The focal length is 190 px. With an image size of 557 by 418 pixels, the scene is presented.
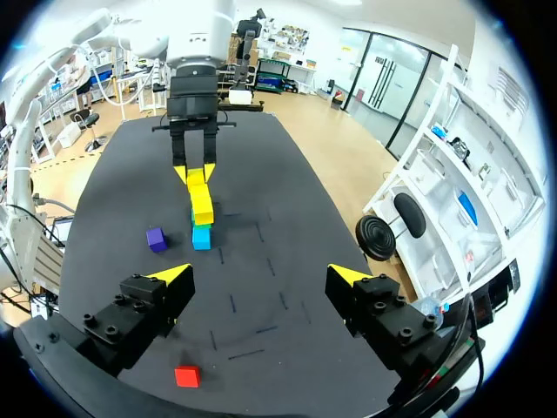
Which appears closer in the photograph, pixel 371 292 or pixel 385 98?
pixel 371 292

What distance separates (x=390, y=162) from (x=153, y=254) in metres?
3.269

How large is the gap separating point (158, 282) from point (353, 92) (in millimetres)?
4835

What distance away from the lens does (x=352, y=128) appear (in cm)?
303.2

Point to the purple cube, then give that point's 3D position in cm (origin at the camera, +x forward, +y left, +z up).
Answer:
(156,239), at (27.2, 19.1, -6.4)

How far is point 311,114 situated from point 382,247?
274.8 centimetres

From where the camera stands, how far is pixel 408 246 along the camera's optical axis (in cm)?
115.1

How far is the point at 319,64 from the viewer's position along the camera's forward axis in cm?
350.9

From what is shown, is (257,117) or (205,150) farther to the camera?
(257,117)

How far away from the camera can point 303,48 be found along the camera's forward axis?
3.088m

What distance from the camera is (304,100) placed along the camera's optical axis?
349.5cm

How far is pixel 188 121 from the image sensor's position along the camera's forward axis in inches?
9.27

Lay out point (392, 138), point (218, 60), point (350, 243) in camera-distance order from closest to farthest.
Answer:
point (218, 60) < point (350, 243) < point (392, 138)

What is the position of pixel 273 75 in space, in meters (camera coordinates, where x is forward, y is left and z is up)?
(3.215, -0.144, 2.702)

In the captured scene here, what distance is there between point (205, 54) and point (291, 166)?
396mm

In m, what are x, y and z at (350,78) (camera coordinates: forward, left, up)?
(3.384, -2.027, 3.023)

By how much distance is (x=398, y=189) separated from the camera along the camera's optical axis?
1230 mm

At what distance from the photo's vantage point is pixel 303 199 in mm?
448
